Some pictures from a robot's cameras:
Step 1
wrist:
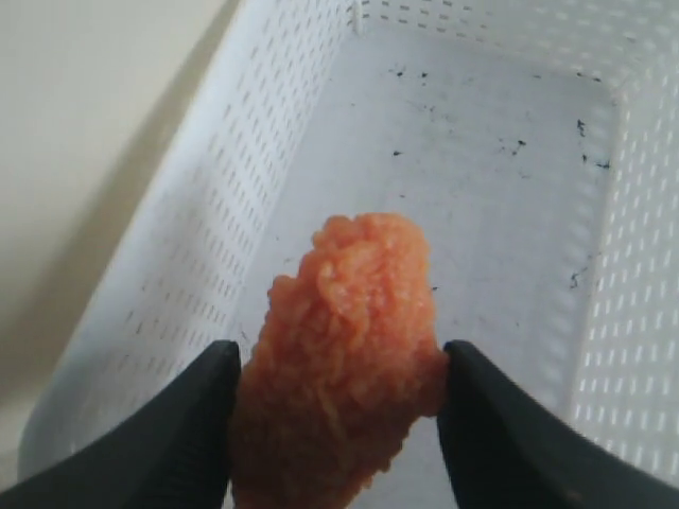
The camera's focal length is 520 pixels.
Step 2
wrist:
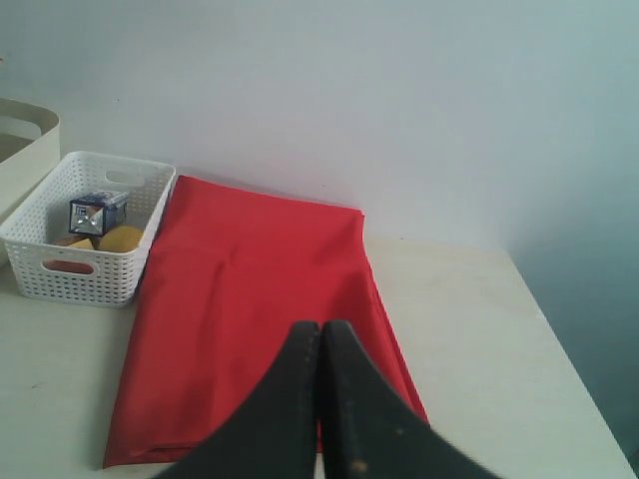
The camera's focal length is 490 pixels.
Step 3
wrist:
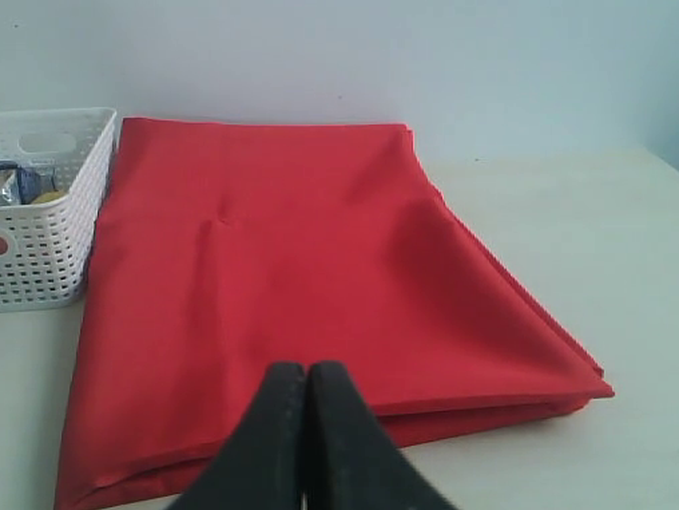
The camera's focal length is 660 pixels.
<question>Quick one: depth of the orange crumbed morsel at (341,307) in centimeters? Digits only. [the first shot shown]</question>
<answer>9.8</answer>
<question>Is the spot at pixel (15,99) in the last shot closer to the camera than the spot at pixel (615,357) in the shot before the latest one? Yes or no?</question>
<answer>yes</answer>
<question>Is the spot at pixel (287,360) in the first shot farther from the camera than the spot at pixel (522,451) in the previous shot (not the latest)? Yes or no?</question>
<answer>no</answer>
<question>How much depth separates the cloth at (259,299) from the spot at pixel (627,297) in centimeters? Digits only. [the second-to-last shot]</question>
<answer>26.0</answer>
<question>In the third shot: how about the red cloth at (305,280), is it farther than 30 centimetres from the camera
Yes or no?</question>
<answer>yes</answer>
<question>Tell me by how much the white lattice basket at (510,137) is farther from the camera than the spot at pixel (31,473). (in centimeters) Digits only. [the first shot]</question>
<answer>12.1</answer>
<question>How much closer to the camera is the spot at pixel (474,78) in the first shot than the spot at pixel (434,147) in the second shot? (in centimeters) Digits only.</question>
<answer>48.7</answer>
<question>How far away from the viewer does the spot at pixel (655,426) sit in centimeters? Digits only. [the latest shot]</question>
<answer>38.7</answer>
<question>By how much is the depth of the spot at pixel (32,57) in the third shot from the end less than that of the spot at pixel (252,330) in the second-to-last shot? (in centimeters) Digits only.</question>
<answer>49.5</answer>
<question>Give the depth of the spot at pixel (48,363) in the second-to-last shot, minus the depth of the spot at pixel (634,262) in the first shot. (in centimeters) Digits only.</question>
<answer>32.8</answer>
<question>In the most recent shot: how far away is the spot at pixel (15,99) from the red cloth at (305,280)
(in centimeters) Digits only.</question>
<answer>35.9</answer>
